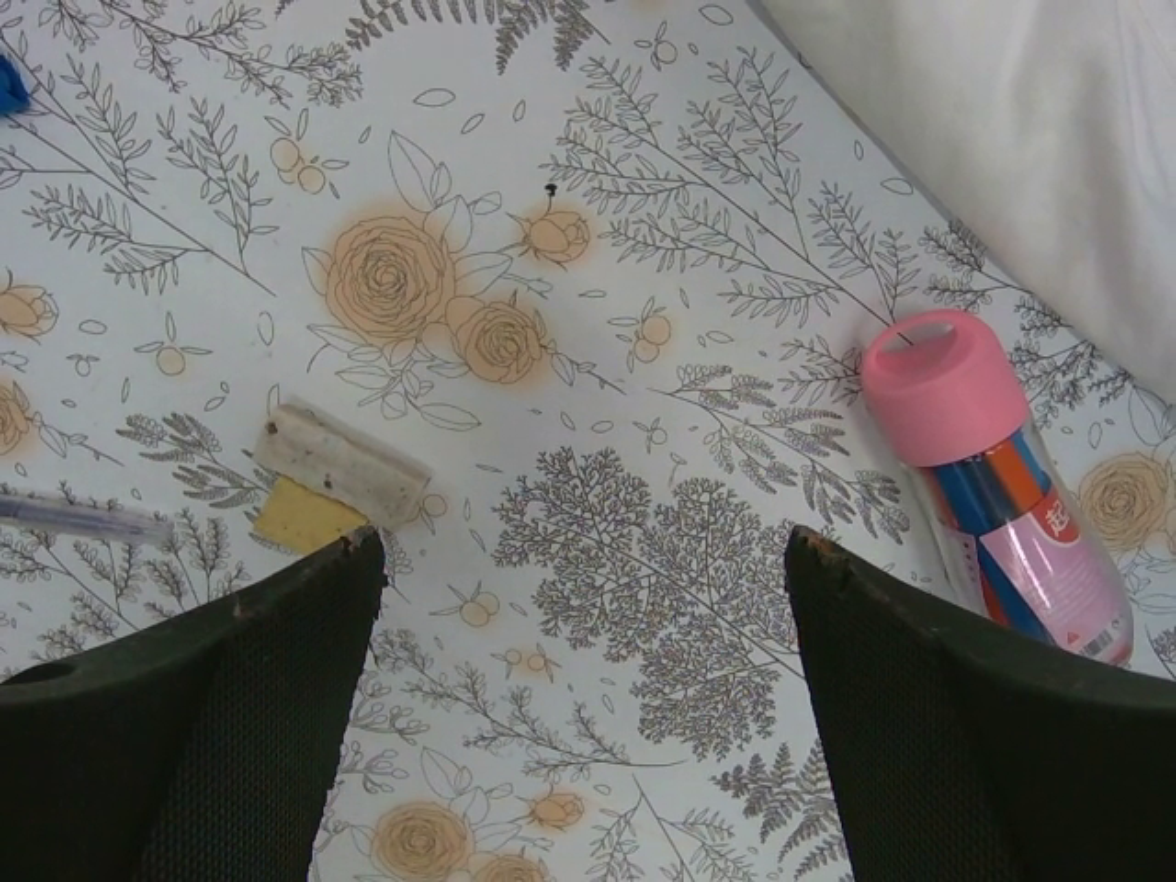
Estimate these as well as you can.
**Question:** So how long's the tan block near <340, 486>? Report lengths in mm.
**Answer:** Maybe 56 mm.

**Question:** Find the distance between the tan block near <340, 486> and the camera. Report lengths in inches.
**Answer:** The tan block near <340, 486> sits about 9.3 in away.

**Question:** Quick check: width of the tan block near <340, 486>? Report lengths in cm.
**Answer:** Looks like 2.4 cm.

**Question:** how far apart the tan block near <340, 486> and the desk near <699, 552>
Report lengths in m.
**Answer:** roughly 0.127 m

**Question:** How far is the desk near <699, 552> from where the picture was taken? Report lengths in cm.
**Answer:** About 26.4 cm.

